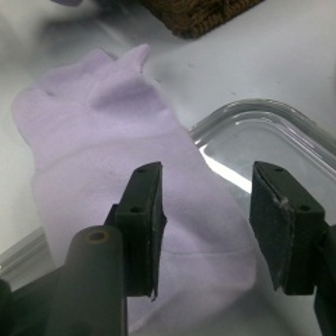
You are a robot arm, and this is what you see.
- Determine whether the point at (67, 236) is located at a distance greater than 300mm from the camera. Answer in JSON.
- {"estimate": false}
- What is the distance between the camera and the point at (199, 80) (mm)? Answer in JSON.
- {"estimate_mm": 178}
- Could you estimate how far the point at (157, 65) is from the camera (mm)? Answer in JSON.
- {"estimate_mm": 193}
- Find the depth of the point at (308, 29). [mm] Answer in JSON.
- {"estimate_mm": 178}
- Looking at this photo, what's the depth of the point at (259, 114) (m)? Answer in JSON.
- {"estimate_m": 0.154}
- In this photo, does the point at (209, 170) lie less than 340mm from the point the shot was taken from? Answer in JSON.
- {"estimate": true}
